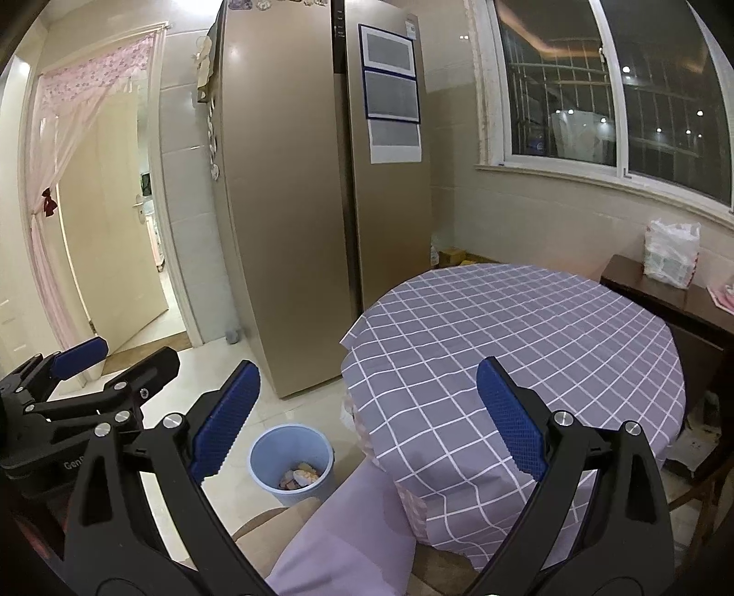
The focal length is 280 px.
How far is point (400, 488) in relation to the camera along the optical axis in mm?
238

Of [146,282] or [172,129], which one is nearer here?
[172,129]

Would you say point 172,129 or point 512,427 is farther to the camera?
point 172,129

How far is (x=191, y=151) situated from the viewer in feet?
3.969

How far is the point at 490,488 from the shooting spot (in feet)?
0.591

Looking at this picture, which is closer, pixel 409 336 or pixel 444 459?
pixel 444 459

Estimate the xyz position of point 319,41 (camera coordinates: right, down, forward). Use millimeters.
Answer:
(-183, -882, 744)

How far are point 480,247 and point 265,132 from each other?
4.287 ft

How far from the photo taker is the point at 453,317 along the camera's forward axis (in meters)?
0.438

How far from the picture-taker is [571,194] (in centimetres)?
102.8

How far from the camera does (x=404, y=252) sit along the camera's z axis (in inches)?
51.04

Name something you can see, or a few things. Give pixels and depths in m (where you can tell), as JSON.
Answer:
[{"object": "desk", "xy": [528, 349], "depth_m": 0.341}, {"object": "white plastic bag", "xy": [671, 252]}]

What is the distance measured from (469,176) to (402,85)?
69.9cm

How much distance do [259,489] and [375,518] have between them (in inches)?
28.37

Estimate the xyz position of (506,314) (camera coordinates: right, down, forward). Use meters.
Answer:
(0.228, 0.053, 0.429)

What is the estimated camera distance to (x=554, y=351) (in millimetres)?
326

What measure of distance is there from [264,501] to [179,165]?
5.328ft

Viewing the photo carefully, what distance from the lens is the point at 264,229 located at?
0.895 metres
